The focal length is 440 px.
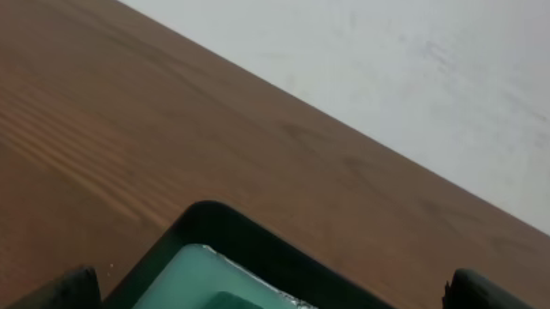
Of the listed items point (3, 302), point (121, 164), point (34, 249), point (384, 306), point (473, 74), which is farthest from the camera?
point (473, 74)

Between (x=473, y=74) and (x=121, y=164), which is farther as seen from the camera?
(x=473, y=74)

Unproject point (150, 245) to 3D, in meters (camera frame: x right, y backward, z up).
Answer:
(-0.088, -0.316, -0.064)

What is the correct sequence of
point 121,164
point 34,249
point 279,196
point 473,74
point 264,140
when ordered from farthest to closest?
point 473,74 → point 264,140 → point 279,196 → point 121,164 → point 34,249

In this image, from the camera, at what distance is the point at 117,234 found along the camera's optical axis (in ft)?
1.014

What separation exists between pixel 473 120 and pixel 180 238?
44.1cm

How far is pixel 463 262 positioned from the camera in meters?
0.481

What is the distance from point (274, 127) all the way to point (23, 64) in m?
0.270

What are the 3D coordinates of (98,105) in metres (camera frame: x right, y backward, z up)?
(-0.166, -0.415, 0.047)

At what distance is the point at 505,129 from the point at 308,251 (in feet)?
1.171

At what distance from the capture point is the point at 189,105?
486mm

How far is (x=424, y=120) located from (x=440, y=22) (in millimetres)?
131

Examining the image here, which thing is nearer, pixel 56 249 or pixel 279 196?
pixel 56 249

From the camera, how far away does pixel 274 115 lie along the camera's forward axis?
0.552 meters

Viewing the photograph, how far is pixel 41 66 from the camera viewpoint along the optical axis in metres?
0.423

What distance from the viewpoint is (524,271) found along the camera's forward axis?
523 mm

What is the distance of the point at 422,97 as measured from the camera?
1.920 feet

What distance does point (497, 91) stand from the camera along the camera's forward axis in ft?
1.840

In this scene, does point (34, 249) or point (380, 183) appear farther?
point (380, 183)

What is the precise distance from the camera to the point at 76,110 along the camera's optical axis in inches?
15.49

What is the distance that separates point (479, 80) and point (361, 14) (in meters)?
0.174

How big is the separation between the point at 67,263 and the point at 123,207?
0.063 m

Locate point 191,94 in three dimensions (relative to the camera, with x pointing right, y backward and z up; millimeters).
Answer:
(-96, -504, 69)
